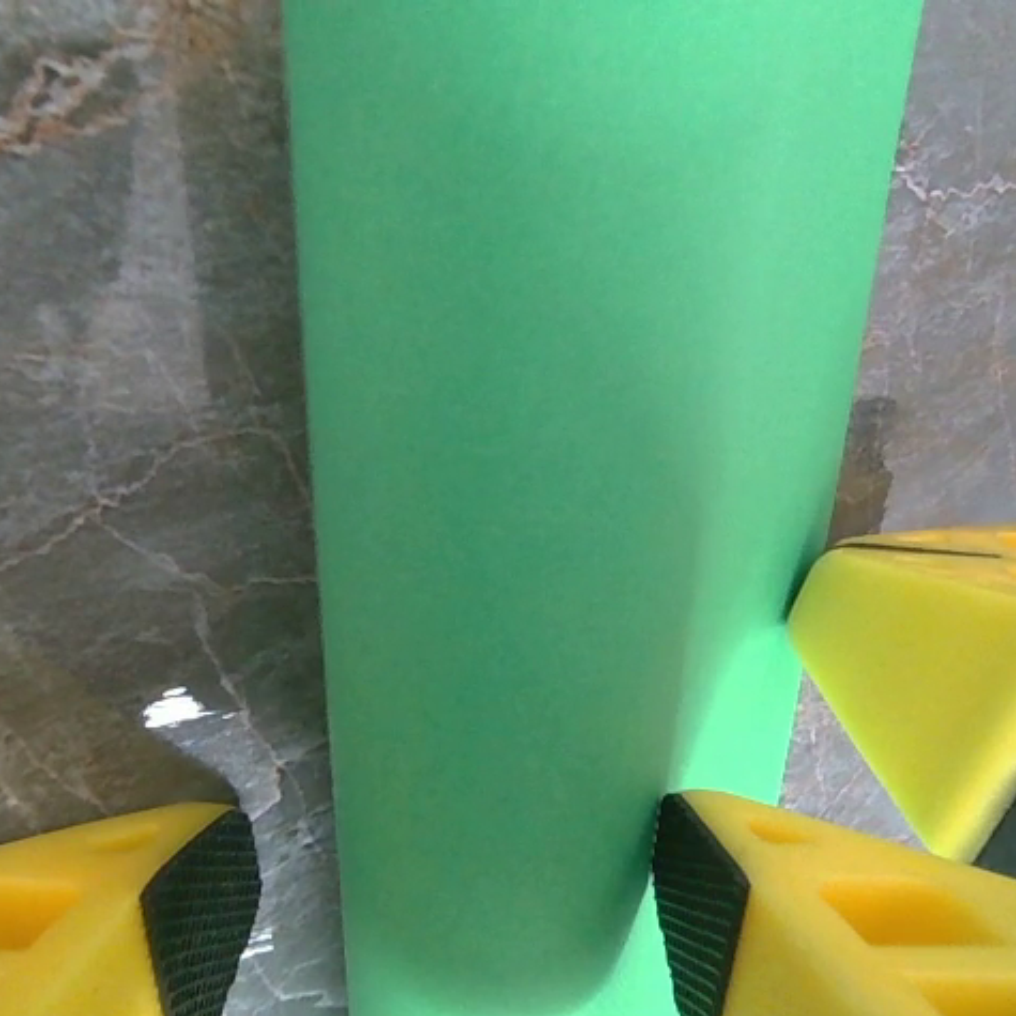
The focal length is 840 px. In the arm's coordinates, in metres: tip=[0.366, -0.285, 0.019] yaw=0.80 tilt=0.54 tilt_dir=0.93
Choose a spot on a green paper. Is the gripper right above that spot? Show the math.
Green paper: at (593, 219)
Going straight down, the gripper lands at: (443, 826)
Offset right in the picture ≈ 0.009 m
Offset up in the picture ≈ 0.064 m
Picture right, in the arm's axes = (cos(yaw), sin(yaw)) = (cos(0.80), sin(0.80)) = (0.697, 0.717)
Picture up, in the arm's axes = (-sin(yaw), cos(yaw)) = (-0.717, 0.697)
Move = offset right × picture right + offset up × picture up = 0.009 × (0.697, 0.717) + 0.064 × (-0.717, 0.697) = (-0.040, 0.051) m
Goal = tip + move = (0.366, -0.285) + (-0.040, 0.051) = (0.326, -0.234) m
Distance to move = √((-0.040)² + 0.051²) = 0.065 m
Lined up (within 0.02 m)? 0.065 ≥ 0.02, so no
